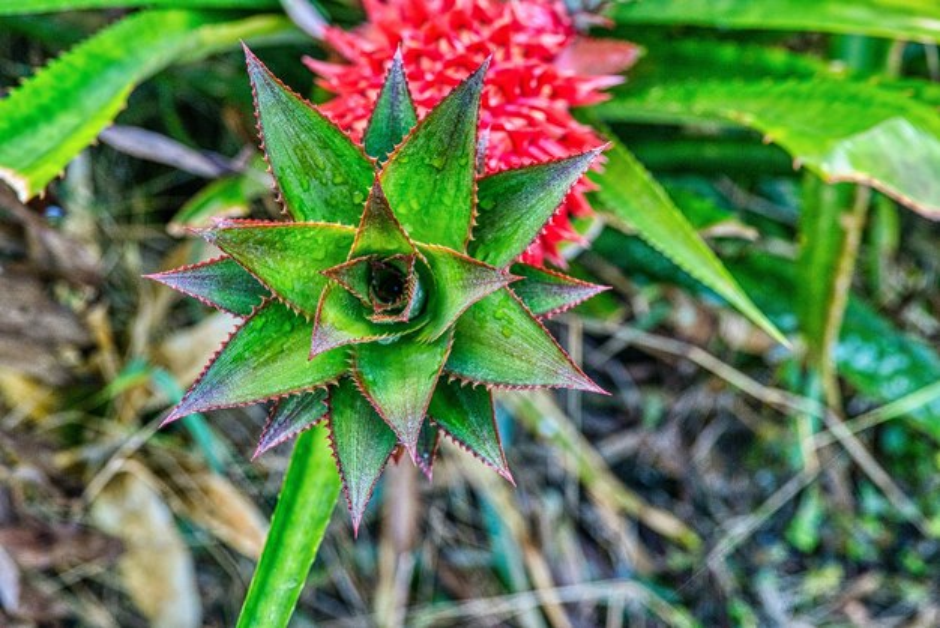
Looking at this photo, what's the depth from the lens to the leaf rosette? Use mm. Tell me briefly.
Somewhere near 337 mm.
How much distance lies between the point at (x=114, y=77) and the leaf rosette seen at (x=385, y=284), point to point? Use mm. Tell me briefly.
Roughly 118 mm in a straight line.
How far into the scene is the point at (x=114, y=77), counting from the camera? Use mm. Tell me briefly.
It's 397 mm away.
